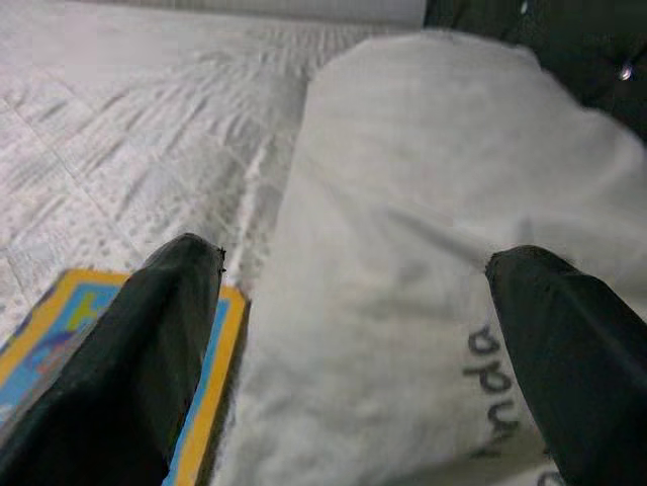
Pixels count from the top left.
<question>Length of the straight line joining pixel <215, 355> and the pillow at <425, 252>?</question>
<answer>Close to 18.8 centimeters.</answer>
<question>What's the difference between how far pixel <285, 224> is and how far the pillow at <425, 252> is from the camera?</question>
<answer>My estimate is 9.4 centimeters.</answer>
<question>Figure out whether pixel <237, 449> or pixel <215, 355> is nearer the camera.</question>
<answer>Should be pixel <237, 449>.</answer>
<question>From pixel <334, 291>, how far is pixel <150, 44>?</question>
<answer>Estimated: 97.5 centimeters.</answer>
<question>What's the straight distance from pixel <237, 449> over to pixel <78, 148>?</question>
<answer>~49.7 centimeters</answer>
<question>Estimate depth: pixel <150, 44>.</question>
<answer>It's roughly 97.1 centimeters from the lens.</answer>
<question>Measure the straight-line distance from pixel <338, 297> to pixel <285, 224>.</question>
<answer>It's about 10.5 centimeters.</answer>
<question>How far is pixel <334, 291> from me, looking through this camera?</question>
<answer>I'd say 23.5 centimeters.</answer>
